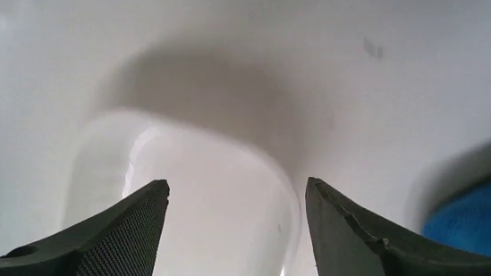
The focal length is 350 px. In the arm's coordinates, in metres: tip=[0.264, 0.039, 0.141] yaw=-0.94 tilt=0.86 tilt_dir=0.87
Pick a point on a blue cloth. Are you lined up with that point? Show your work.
Blue cloth: at (479, 221)
Going straight down, the gripper lands at: (273, 163)
Error right in the image ≈ 0.128 m
Error up in the image ≈ -0.028 m
Image right, in the arm's axes = (cos(yaw), sin(yaw)) = (cos(-0.94), sin(-0.94)) = (0.590, -0.808)
Image up, in the arm's axes = (-sin(yaw), cos(yaw)) = (0.808, 0.590)
Move = error right × image right + error up × image up = 0.128 × (0.590, -0.808) + (-0.028) × (0.808, 0.590) = (0.053, -0.120) m
Goal = tip + move = (0.264, 0.039) + (0.053, -0.120) = (0.317, -0.081) m
Distance to move = √(0.053² + (-0.120)²) = 0.131 m
Lined up (within 0.02 m)? 0.131 ≥ 0.02, so no
